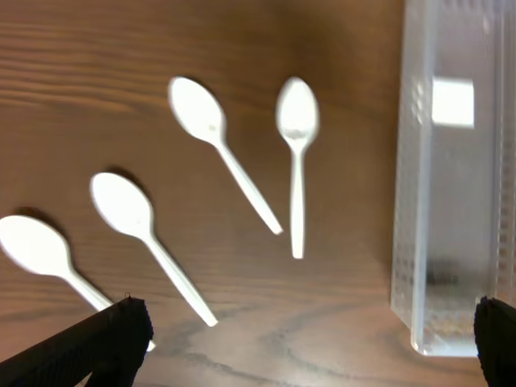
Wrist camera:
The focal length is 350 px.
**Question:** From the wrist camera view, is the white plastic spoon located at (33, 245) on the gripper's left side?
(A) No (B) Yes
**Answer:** B

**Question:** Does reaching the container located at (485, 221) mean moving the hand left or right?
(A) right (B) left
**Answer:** A

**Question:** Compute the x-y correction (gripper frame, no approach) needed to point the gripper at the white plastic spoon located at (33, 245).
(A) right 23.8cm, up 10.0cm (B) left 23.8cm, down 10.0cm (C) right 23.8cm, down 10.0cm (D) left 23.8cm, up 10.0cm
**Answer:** B

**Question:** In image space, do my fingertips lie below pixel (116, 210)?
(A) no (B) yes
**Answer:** B

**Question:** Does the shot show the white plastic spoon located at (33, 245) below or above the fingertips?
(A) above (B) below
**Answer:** A

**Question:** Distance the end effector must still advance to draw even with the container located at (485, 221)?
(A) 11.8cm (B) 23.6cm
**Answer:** B

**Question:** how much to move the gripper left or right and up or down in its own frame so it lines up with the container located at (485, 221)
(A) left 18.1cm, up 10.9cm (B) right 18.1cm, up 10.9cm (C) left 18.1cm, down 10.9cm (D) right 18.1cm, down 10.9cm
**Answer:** D

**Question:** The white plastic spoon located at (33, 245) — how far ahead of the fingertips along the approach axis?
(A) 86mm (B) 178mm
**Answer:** B

